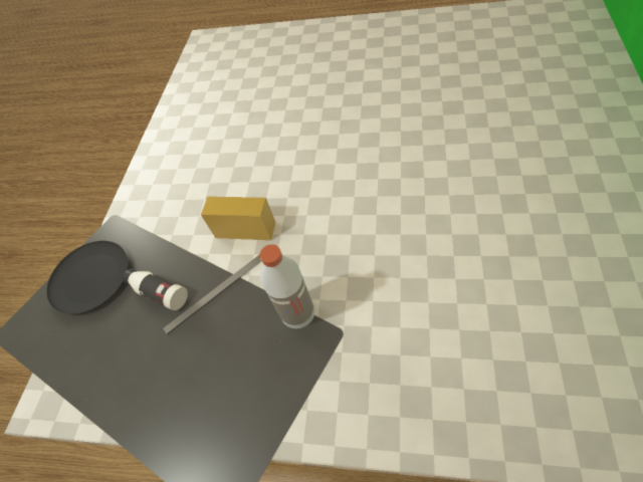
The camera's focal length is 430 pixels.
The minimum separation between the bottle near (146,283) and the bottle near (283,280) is 183 millimeters.
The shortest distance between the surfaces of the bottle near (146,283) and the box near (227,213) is 125 millimeters.
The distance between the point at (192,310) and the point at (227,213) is 190 millimeters.
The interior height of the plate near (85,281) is 13 millimeters.
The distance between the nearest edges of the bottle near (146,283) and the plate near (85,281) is 11 millimeters.
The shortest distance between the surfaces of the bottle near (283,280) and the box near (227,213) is 139 millimeters.
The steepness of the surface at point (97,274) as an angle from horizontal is 0°.
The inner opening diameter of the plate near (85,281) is 164 millimeters.
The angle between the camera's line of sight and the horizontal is 55°.
